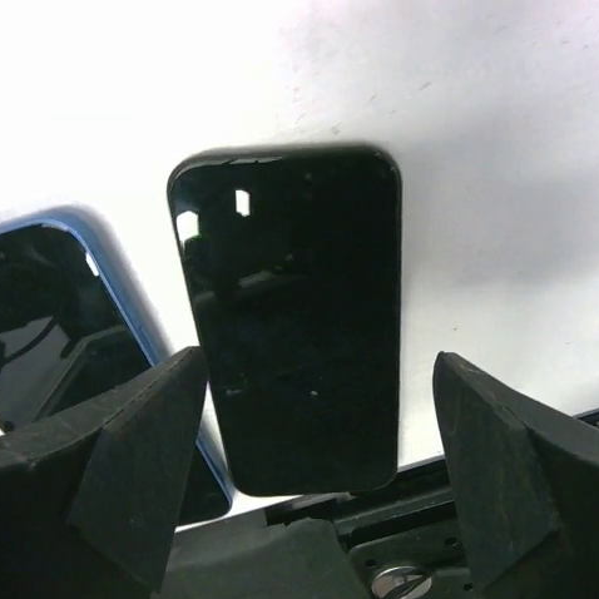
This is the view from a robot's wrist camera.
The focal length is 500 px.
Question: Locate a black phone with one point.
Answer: (295, 326)

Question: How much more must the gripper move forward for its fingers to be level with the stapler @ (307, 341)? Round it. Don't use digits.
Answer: Can't see any stapler.

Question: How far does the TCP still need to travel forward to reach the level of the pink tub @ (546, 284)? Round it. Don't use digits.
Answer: No pink tub in this image.

